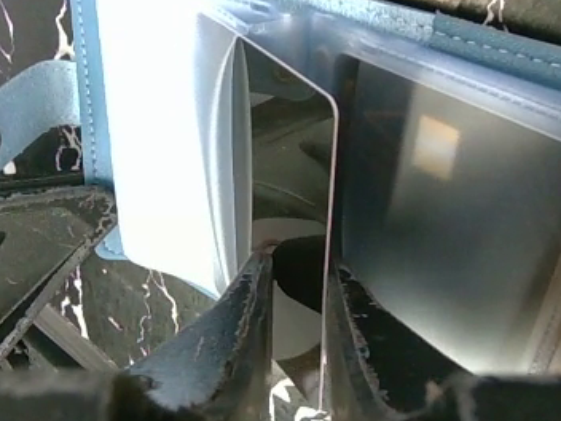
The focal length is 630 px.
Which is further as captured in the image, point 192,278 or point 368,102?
point 192,278

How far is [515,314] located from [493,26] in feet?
0.19

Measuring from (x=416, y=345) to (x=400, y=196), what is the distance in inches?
1.72

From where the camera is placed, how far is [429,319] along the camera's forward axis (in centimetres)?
13.8

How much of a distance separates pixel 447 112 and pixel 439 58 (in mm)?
10

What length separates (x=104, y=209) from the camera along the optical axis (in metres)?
0.20

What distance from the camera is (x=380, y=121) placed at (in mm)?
123

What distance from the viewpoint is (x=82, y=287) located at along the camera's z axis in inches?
10.10

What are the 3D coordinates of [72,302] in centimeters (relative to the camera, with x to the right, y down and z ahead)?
(-8.7, 3.8, 26.8)

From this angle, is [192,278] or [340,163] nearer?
[340,163]

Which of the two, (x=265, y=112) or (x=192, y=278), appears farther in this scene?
(x=192, y=278)

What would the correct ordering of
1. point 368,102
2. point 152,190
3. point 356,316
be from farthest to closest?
point 152,190 → point 368,102 → point 356,316

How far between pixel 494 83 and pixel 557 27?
1.4cm

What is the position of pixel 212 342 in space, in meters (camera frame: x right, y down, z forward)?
(-0.010, 0.019, 0.093)

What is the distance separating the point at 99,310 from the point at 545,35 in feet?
0.67

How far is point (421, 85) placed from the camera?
4.42 inches

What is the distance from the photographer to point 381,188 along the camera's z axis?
0.426 feet

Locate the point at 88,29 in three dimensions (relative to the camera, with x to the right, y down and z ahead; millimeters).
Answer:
(-51, -48, 166)

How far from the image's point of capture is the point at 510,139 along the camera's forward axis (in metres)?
0.11

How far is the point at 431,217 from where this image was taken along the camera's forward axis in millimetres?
125

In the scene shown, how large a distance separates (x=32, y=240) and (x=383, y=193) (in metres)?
0.12

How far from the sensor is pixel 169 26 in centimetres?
14.7

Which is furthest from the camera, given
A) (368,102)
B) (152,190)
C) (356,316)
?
(152,190)
